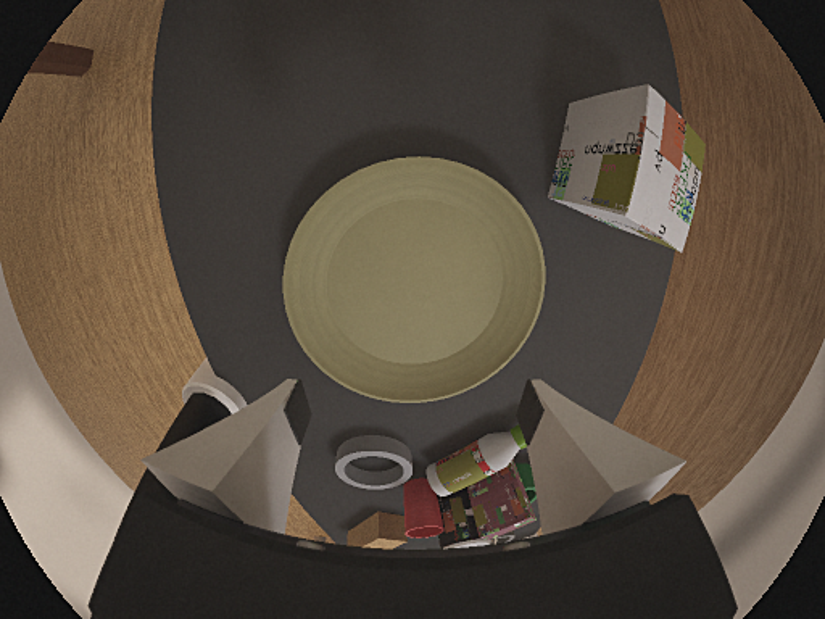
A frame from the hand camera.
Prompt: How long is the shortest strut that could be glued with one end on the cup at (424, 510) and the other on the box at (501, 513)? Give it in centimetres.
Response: 4.5

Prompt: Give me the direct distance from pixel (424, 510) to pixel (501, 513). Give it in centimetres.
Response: 10.4

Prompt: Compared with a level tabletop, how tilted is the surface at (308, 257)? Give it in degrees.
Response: 39

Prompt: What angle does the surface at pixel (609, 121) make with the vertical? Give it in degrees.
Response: 0

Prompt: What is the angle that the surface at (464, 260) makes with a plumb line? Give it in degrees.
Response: 90

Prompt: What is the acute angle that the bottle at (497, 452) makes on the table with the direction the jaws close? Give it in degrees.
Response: 39

